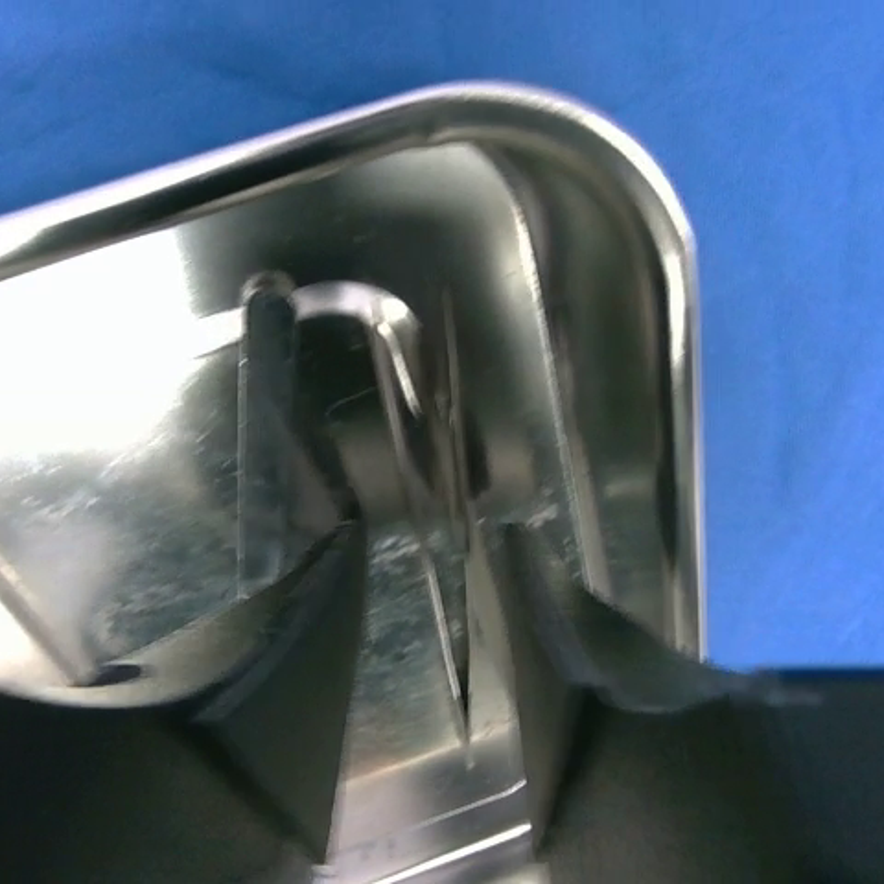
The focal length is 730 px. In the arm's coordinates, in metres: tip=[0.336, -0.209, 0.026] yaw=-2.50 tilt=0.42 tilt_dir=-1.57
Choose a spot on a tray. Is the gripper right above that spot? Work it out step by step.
Tray: pixel (430, 111)
Going straight down, the gripper lands at: (430, 518)
Error right in the image ~ 0.001 m
Error up in the image ~ 0.079 m
Image right, in the arm's axes = (cos(yaw), sin(yaw)) = (cos(-2.50), sin(-2.50)) = (-0.801, -0.598)
Image up, in the arm's axes = (-sin(yaw), cos(yaw)) = (0.598, -0.801)
Move = error right * image right + error up * image up = 0.001 * (-0.801, -0.598) + 0.079 * (0.598, -0.801) = (0.046, -0.064) m
Target = tip + move = (0.336, -0.209) + (0.046, -0.064) = (0.382, -0.273) m
Distance to move = sqrt(0.046**2 + (-0.064)**2) = 0.079 m
Lined up (within 0.02 m)? 0.079 >= 0.02, so no
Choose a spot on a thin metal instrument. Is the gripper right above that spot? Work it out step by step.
Thin metal instrument: pixel (444, 619)
Going straight down, the gripper lands at: (430, 518)
Error right in the image ~ 0.003 m
Error up in the image ~ -0.031 m
Image right, in the arm's axes = (cos(yaw), sin(yaw)) = (cos(-2.50), sin(-2.50)) = (-0.801, -0.598)
Image up, in the arm's axes = (-sin(yaw), cos(yaw)) = (0.598, -0.801)
Move = error right * image right + error up * image up = 0.003 * (-0.801, -0.598) + (-0.031) * (0.598, -0.801) = (-0.021, 0.023) m
Target = tip + move = (0.336, -0.209) + (-0.021, 0.023) = (0.315, -0.186) m
Distance to move = sqrt((-0.021)**2 + 0.023**2) = 0.031 m
Lined up (within 0.02 m)? 0.031 >= 0.02, so no
